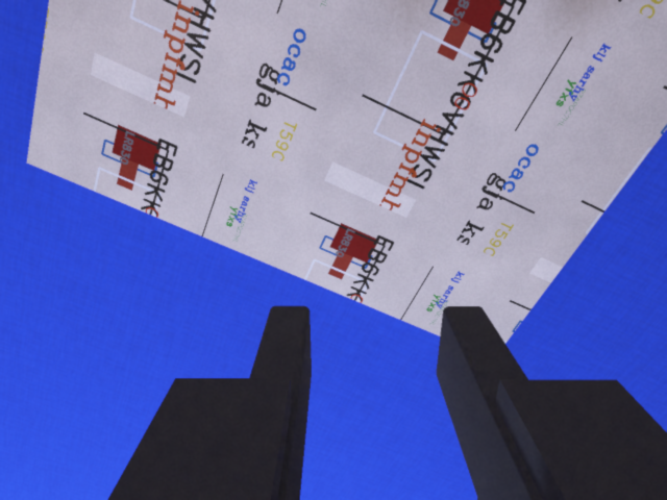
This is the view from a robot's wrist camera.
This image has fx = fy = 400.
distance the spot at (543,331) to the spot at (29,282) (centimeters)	24.0
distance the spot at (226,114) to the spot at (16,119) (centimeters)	9.0
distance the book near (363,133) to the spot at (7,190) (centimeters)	15.4
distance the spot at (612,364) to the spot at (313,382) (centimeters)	14.3
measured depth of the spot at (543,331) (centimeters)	18.5
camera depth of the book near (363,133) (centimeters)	14.3
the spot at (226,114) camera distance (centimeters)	14.3
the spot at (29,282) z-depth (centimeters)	19.0
